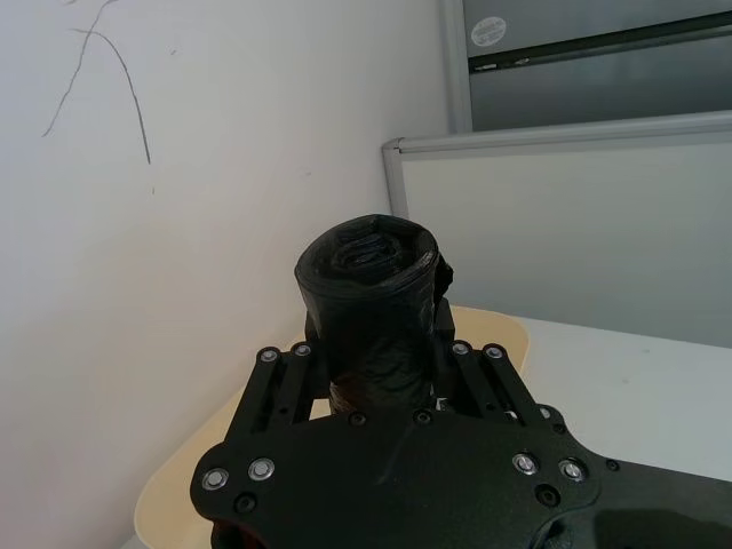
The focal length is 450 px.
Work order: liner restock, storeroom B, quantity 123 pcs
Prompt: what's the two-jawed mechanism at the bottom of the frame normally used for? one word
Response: Gripping

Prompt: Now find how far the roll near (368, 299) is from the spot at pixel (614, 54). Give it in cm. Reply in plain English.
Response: About 85.3 cm.

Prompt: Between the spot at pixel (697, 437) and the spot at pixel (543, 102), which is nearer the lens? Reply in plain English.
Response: Closer: the spot at pixel (697, 437)

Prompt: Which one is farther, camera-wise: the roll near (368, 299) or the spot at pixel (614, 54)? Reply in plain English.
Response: The spot at pixel (614, 54), I'd say.

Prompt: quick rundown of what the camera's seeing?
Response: A gripper is holding a roll of thin black plastic, which looks like bin bags, upright between its jaws. Behind it are a flat rounded-corner piece, a white surface and a wall with a few dark scribbled lines. Grey-framed panels are at the upper right.

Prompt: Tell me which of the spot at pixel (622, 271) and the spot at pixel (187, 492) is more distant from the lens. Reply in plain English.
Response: The spot at pixel (622, 271) is the more distant one.

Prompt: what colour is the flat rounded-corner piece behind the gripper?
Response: It's a pale beige-yellow.

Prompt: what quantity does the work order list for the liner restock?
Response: 123 pcs

